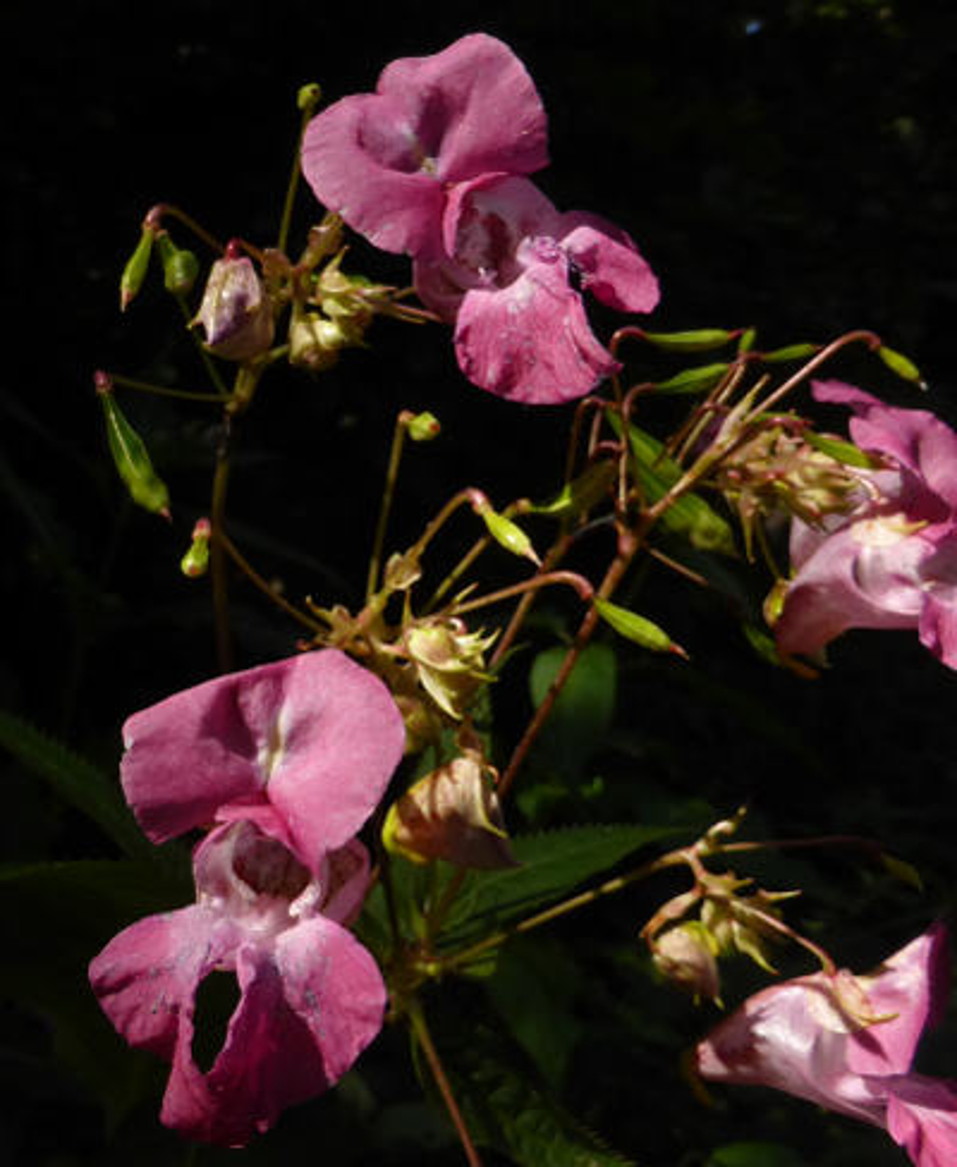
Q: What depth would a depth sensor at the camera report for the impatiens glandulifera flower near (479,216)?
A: The impatiens glandulifera flower near (479,216) sits about 19.4 cm away.
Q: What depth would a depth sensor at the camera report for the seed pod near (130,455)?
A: The seed pod near (130,455) sits about 17.7 cm away.
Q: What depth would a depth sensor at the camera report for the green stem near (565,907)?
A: The green stem near (565,907) sits about 19.8 cm away.
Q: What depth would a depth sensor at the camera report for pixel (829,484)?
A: Pixel (829,484) sits about 19.0 cm away.
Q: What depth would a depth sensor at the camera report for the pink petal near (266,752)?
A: The pink petal near (266,752) sits about 17.3 cm away.
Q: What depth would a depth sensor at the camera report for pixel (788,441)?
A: Pixel (788,441) sits about 19.5 cm away.
